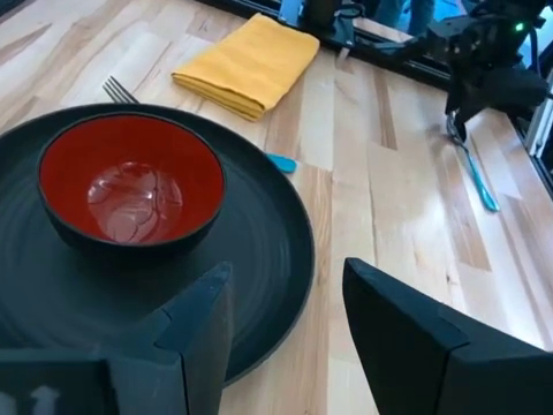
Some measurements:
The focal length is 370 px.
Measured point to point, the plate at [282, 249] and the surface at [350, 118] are 26 centimeters apart.
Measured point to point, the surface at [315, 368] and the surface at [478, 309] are 18 centimeters apart.
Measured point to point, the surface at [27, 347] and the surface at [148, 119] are 16 centimeters apart.
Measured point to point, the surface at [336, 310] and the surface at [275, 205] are 10 centimeters apart.
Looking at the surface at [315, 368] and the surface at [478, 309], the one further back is the surface at [478, 309].
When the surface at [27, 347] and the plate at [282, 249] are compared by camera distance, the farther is the plate at [282, 249].
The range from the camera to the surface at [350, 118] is 49 centimeters.
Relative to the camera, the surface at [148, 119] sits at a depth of 26 centimeters.
